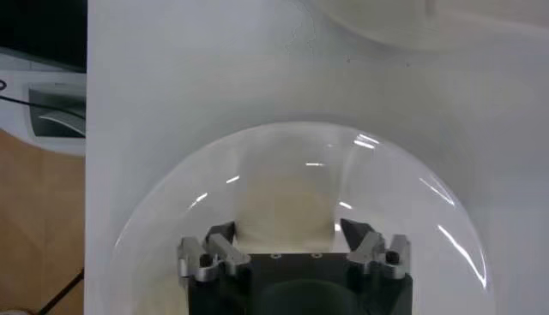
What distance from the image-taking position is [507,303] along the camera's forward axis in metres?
0.252

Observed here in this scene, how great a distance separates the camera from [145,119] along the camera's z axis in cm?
23.8

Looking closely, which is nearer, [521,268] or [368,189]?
[368,189]

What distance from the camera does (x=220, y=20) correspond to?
0.236 m

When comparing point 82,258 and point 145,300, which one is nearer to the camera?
point 145,300

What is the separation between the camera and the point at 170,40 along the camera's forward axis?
236 millimetres

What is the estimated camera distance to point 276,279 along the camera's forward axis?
14.2cm

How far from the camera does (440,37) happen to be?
23.9 centimetres

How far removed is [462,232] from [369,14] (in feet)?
0.638

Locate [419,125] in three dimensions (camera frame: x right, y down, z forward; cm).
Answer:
(12.3, -3.2, 24.3)

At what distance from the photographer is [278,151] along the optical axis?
0.713 feet

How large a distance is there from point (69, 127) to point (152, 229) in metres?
0.698

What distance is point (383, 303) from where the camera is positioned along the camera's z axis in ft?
0.433

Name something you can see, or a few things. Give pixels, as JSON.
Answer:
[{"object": "baozi", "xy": [283, 206]}]

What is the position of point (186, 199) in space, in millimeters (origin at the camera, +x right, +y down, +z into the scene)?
(-70, 28, 218)

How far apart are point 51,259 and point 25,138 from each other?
1.607ft

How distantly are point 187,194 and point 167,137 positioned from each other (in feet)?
0.183

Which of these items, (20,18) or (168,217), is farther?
(20,18)
